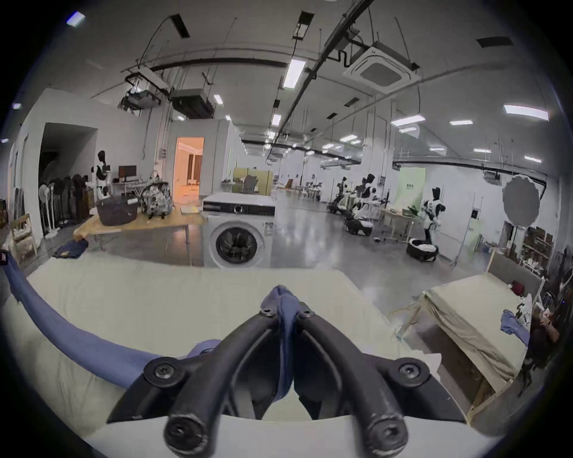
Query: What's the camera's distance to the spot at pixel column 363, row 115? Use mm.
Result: ~5520 mm
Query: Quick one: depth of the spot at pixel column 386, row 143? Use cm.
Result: ~533.5 cm
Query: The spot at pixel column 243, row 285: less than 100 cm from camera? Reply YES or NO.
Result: YES
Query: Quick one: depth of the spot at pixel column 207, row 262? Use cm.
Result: ~135.4 cm
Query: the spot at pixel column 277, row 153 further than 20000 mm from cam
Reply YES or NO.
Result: NO
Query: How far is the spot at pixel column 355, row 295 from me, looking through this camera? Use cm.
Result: ~74.7 cm
